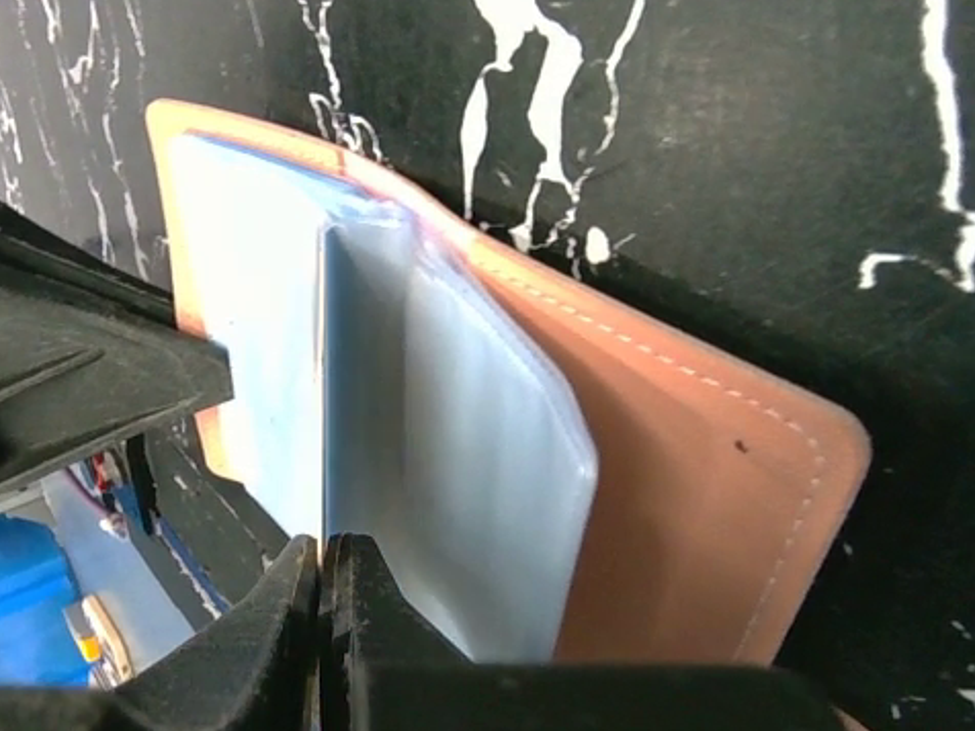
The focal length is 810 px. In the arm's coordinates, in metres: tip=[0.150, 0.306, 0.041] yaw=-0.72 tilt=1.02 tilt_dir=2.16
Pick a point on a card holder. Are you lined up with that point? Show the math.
Card holder: pixel (730, 467)
Going straight down, the gripper lands at: (385, 521)
Error right in the picture ≈ 0.055 m
Error up in the picture ≈ 0.046 m
Picture right, in the arm's axes = (cos(yaw), sin(yaw)) = (cos(-0.72), sin(-0.72)) = (0.752, -0.659)
Picture up, in the arm's axes = (-sin(yaw), cos(yaw)) = (0.659, 0.752)
Move = error right · picture right + error up · picture up = 0.055 · (0.752, -0.659) + 0.046 · (0.659, 0.752) = (0.072, -0.002) m
New position = tip + move = (0.150, 0.306) + (0.072, -0.002) = (0.222, 0.304) m
Length of the move = √(0.072² + (-0.002)²) = 0.072 m
Lined up (within 0.02 m)? 0.072 ≥ 0.02, so no
